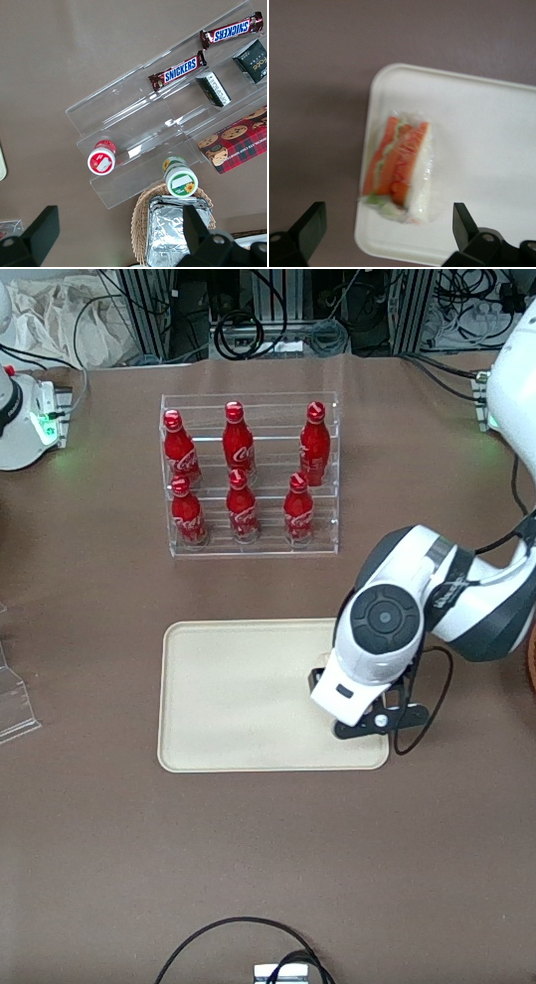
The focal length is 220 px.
Want to know: the cream tray located at x=506, y=156 or the sandwich located at x=399, y=166, nearer the gripper tips?
A: the cream tray
B: the sandwich
B
